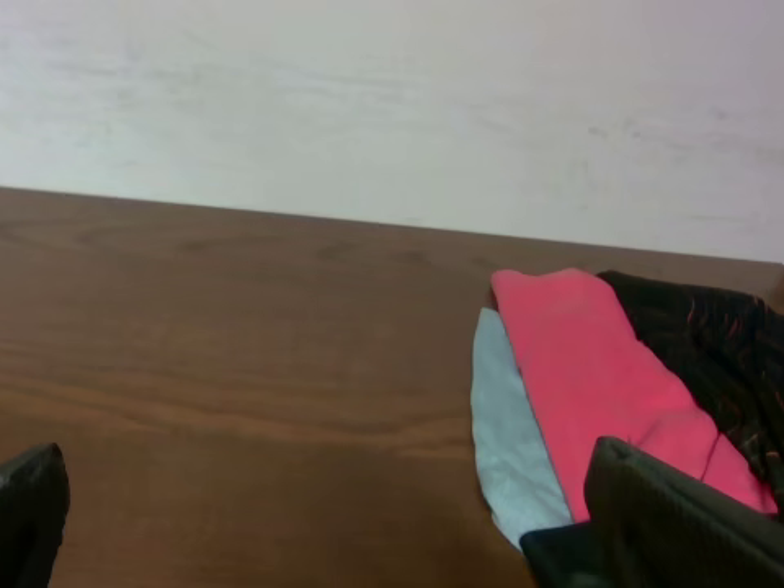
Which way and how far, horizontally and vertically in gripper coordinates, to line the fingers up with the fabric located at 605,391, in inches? You'd move 7.6 in to the right and 5.6 in down.
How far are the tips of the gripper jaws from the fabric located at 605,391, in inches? That's about 13.1 in.
